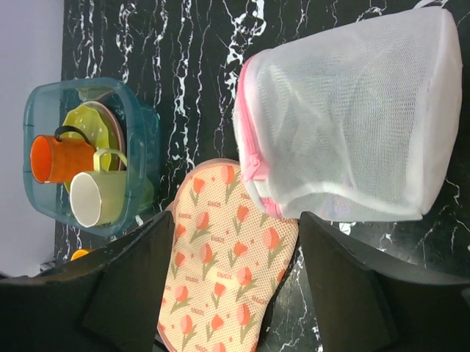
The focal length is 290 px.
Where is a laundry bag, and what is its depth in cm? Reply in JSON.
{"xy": [346, 111], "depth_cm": 19.9}
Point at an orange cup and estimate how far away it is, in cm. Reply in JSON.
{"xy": [57, 158], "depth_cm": 49.5}
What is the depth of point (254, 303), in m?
0.38
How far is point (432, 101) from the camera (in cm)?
17.2
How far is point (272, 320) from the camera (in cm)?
39.0
